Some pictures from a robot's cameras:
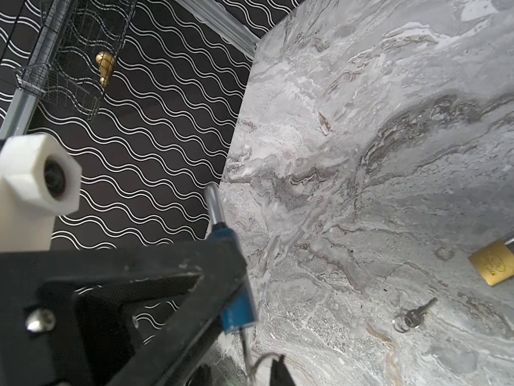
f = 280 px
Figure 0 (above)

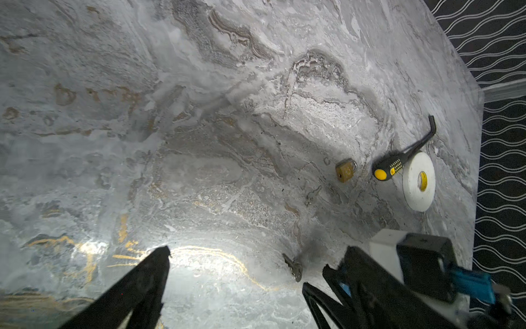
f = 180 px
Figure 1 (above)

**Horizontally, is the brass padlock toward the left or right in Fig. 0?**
right

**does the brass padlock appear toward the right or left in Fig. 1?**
right

